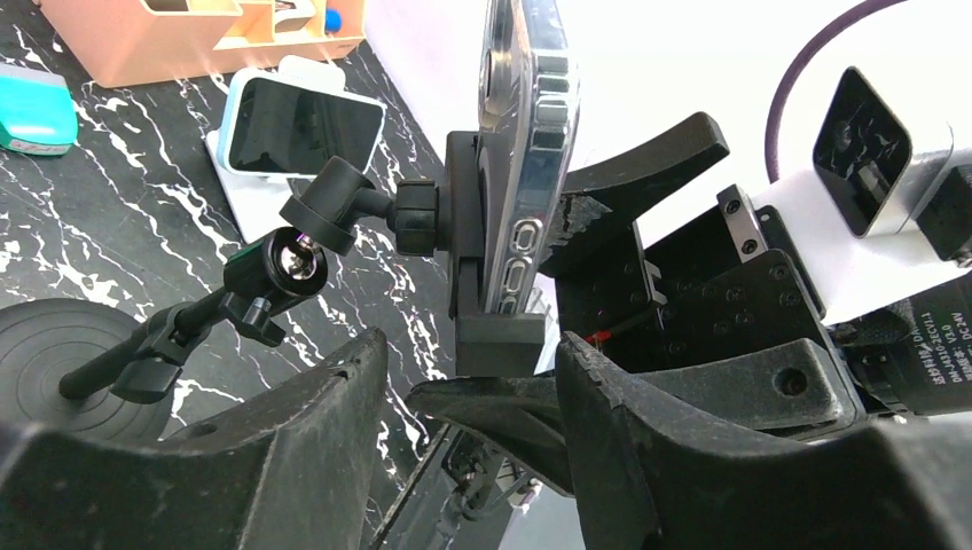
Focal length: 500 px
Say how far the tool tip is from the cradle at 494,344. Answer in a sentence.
From the end effector fingertips to the cradle at 494,344 it is 1.9 cm.
